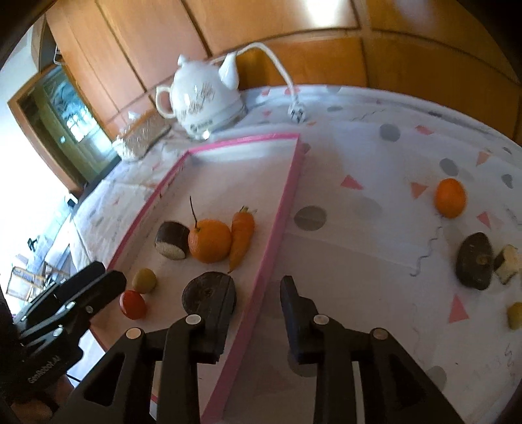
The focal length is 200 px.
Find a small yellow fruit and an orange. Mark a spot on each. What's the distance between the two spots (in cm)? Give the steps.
Small yellow fruit: pixel (144, 283), depth ≈ 17.1 cm
Orange: pixel (211, 237), depth ≈ 16.0 cm
Difference in the image plane ≈ 8.8 cm
Depth difference = 17.1 - 16.0 = 1.1 cm
Straight-line distance = √(difference in the image plane² + depth difference²) = √(8.8² + 1.1²) = 8.9 cm
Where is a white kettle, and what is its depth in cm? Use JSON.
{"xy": [204, 95], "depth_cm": 31.4}
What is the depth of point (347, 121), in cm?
24.3
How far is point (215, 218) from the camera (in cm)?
21.7
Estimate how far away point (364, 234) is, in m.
0.155
